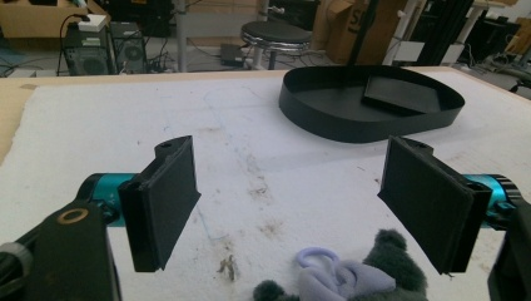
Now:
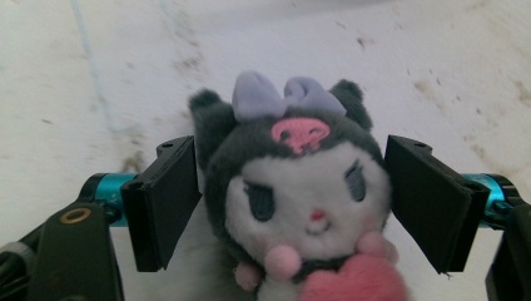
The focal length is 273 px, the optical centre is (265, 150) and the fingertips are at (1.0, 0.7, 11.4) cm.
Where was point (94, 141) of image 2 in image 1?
[198, 245]
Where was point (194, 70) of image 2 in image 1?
[263, 197]
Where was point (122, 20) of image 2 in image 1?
[209, 158]
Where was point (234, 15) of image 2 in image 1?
[286, 158]
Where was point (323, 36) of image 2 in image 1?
[350, 176]
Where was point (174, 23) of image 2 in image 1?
[246, 162]
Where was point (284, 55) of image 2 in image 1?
[325, 188]
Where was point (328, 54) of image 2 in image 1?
[356, 189]
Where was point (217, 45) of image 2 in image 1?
[277, 179]
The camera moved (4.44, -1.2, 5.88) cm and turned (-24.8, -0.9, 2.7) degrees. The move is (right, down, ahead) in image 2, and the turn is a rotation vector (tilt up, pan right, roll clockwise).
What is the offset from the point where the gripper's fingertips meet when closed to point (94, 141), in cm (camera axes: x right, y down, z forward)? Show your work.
In image 1: (198, 245)
Lens distortion: small
Corrected for the turn = (198, 245) rotated by (24.8, 0.9, -2.7) degrees = (208, 126)
Parallax in x = 208 − 94 = 114 px
Pixels from centre = 208 − 265 = -57 px
Depth = (focal length × move right − pixels from centre × move ahead) / parallax = (273 × 4.44 − (-57) × 5.88) / 114 = (1212.12 − (-335.16)) / 114 = 1547.28 / 114 = 13.6 cm
Right of the camera ≈ -8.7 cm
Down from the camera ≈ -0.5 cm
From the fingertips = (right, down, depth) − fingertips = (-8.7, -0.5, 13.6) − (1.0, 0.7, 11.4) = (-9.7, -1.2, 2.2) cm
Would the fingertips close on that exact spot? no
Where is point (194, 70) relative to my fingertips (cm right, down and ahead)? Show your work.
In image 1: (263, 197)
Lens distortion: small
Corrected for the turn = (263, 197) rotated by (24.8, 0.9, -2.7) degrees = (267, 77)
Parallax in x = 267 − 194 = 73 px
Pixels from centre = 267 − 265 = 2 px
Depth = (focal length × move right − pixels from centre × move ahead) / parallax = (273 × 4.44 − 2 × 5.88) / 73 = (1212.12 − 11.76) / 73 = 1200.36 / 73 = 16.4 cm
Right of the camera = (x − centre x) × depth / focal length = (194 − 265) × 16.4 / 273 = -4.3 cm
Down from the camera = (y − centre y) × depth / focal length = (70 − 150) × 16.4 / 273 = -4.8 cm
From the fingertips = (right, down, depth) − fingertips = (-4.3, -4.8, 16.4) − (1.0, 0.7, 11.4) = (-5.3, -5.5, 5.0) cm
Would the fingertips close on that exact spot? no
